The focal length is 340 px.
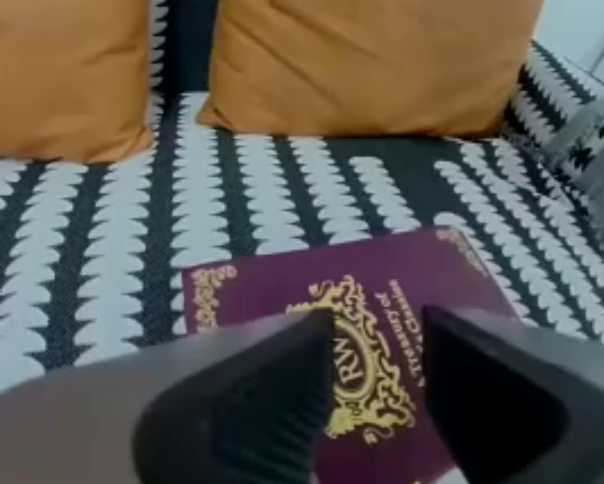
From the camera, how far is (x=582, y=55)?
2.667ft

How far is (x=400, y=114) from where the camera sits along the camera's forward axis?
42.4 centimetres

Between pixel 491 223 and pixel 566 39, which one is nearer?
pixel 491 223

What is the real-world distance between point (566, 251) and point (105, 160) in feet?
1.775

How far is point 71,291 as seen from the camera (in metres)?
0.235

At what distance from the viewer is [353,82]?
0.374 metres

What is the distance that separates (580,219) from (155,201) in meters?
0.546

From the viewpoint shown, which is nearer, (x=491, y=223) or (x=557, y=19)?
(x=491, y=223)

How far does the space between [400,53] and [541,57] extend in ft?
1.139

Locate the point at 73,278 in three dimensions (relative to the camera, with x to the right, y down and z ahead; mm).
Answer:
(-164, 33, 240)

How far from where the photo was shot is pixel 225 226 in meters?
0.298

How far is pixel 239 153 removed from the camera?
1.191ft

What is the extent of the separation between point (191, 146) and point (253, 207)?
0.106 meters

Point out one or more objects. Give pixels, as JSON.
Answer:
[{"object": "book", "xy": [337, 301]}]

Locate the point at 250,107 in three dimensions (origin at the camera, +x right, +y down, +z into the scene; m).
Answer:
(-0.063, -0.151, 0.378)

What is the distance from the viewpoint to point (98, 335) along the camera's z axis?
22.2 cm

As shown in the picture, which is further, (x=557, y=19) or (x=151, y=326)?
(x=557, y=19)

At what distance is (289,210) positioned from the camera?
12.74 inches
